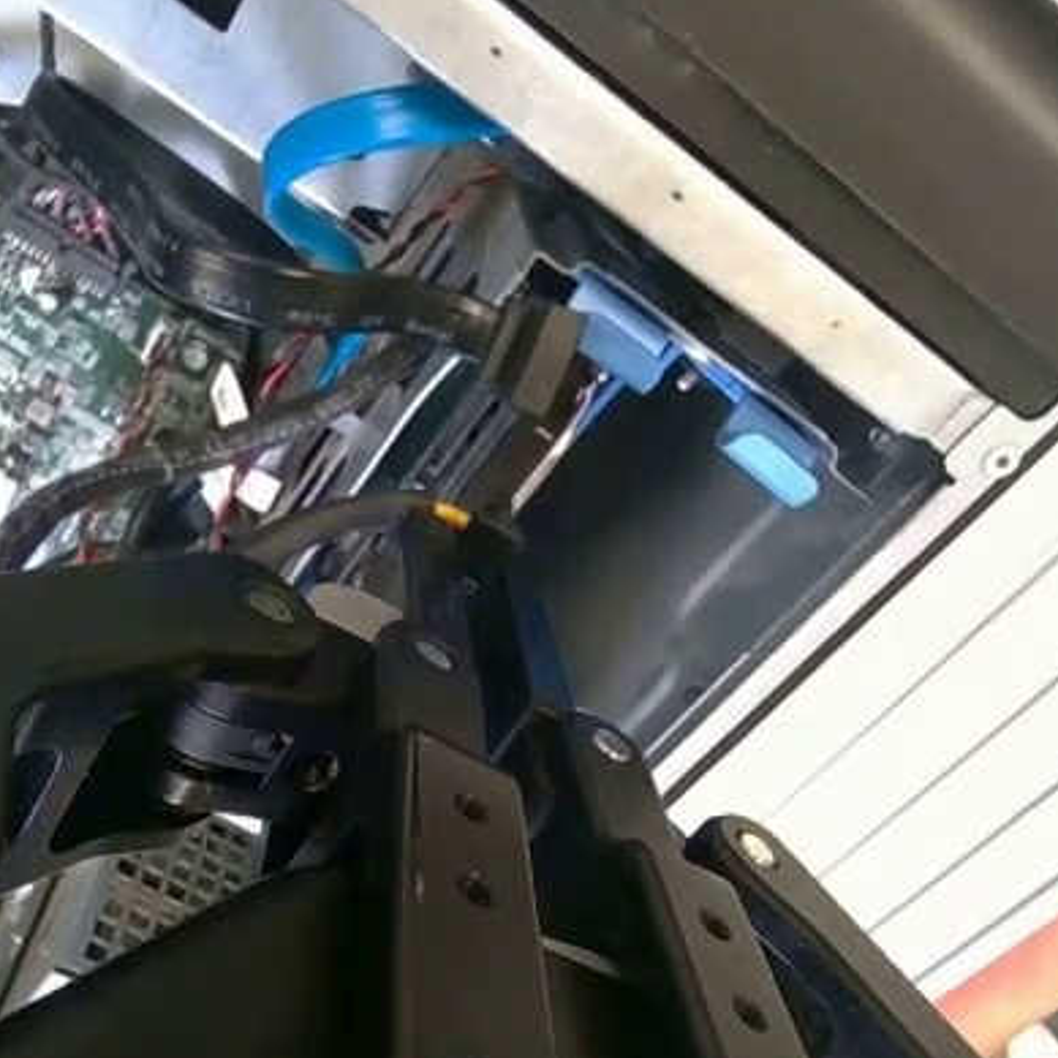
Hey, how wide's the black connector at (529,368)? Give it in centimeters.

About 1.0 cm.

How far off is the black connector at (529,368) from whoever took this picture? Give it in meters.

About 0.136 m.

